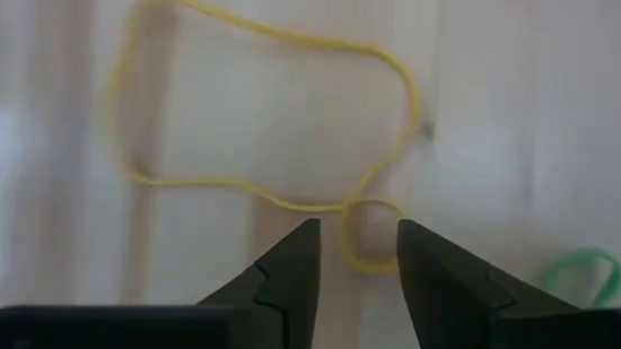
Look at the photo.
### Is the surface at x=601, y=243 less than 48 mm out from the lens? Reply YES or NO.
NO

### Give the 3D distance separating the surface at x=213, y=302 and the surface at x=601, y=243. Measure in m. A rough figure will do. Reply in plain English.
The 3D distance between the surface at x=213, y=302 and the surface at x=601, y=243 comes to 0.12 m.

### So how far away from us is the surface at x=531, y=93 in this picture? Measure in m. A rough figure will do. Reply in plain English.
The estimated depth of the surface at x=531, y=93 from the camera is 0.12 m.

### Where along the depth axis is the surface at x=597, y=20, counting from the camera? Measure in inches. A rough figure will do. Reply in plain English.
The distance between the lens and the surface at x=597, y=20 is 5 in.

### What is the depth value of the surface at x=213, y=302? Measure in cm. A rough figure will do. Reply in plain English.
The surface at x=213, y=302 is at a depth of 6 cm.

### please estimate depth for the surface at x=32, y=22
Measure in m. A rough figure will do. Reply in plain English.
The range from the camera to the surface at x=32, y=22 is 0.14 m.

